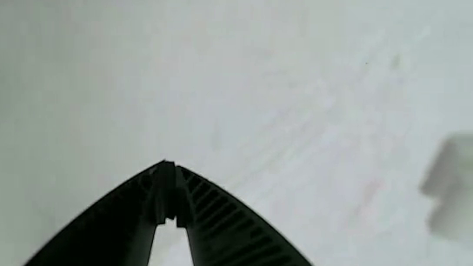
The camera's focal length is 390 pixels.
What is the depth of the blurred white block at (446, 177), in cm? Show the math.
True span: about 6.3 cm
Edges: (446, 139), (446, 238)
Apparent span = 238 - 139 = 99 px
Depth = focal length * true span / apparent span = 390 * 6.3 / 99 = 24.8 cm
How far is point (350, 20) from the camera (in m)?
0.22
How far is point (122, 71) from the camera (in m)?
0.22
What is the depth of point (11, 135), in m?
0.22
